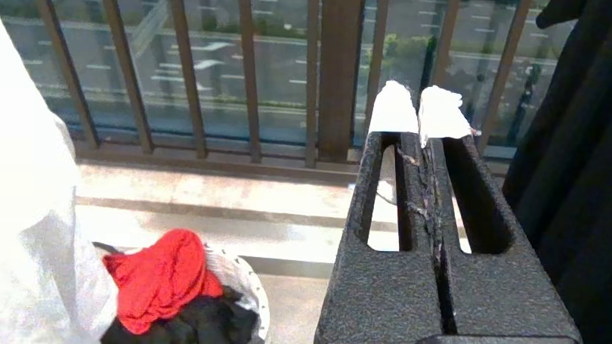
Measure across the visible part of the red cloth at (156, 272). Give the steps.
Actual size ≈ 12.7 cm
Endpoints: (145, 249), (176, 314)
Size in the image = √((176 - 145)² + (314 - 249)²) = 72 px
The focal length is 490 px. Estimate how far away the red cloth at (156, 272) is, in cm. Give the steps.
Distance from the camera = focal length × actual size / size in the image = 490 × 12.7 / 72 = 86.4 cm
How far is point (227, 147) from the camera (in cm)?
113.0
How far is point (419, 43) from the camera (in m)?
0.951
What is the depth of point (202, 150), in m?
1.138
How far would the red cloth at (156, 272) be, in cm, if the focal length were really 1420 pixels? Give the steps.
Distance from the camera = focal length × actual size / size in the image = 1420 × 12.7 / 72 = 250.5 cm
